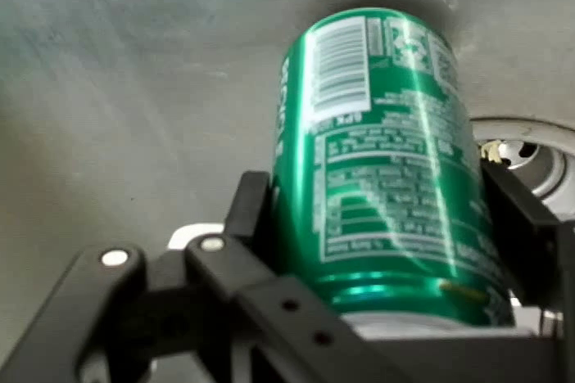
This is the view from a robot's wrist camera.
The green soda can located at x=378, y=115 measures 5.3 centimeters across.
